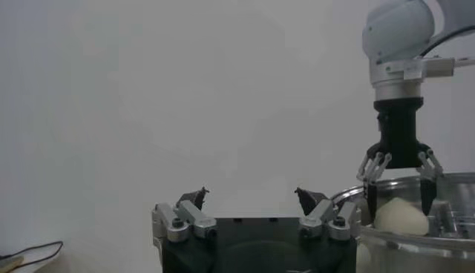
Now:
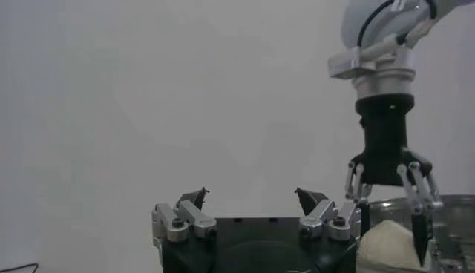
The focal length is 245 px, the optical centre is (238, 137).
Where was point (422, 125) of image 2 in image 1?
[431, 107]
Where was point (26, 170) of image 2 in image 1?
[46, 156]
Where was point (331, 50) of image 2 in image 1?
[339, 32]
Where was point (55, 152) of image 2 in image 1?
[72, 138]
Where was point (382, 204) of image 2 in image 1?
[390, 183]
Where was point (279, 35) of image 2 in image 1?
[287, 19]
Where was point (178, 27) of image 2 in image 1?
[186, 12]
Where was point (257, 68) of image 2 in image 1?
[265, 52]
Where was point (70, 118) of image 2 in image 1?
[85, 105]
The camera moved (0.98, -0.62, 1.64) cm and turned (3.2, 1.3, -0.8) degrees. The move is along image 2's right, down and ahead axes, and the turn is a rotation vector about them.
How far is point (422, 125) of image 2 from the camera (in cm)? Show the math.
Match in image 1: (431, 107)
Lens distortion: small
Without the rotation = (431, 107) rotated by (-3.2, -1.3, 0.8) degrees = (422, 124)
Parallax in y = 124 − 125 = -1 px, too small to triangulate
Depth by eye ≈ 66.3 cm
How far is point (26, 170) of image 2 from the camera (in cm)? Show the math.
Match in image 1: (46, 156)
Lens distortion: small
Without the rotation = (46, 156) rotated by (-3.2, -1.3, 0.8) degrees = (35, 168)
Parallax in x = 35 − 26 = 9 px, too small to triangulate
Depth by eye ≈ 58.0 cm
